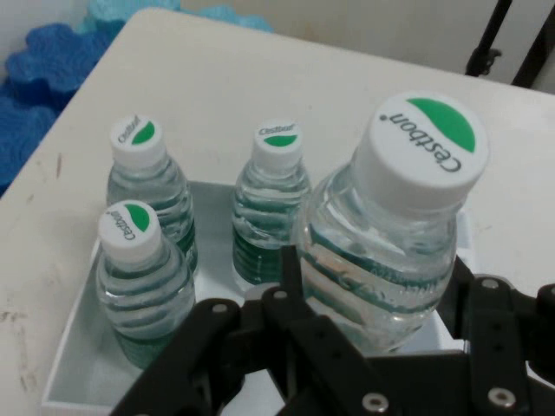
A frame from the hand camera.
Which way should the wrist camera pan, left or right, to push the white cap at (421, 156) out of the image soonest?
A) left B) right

A) left

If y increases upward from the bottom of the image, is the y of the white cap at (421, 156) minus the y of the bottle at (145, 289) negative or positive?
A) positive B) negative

A) positive

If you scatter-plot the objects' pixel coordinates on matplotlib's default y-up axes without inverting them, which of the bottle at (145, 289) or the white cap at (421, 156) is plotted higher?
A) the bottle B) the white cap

A) the bottle

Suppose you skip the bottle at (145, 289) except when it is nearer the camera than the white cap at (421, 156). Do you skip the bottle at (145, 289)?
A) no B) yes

B) yes

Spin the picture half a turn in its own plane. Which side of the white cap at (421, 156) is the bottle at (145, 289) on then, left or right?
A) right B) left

A) right

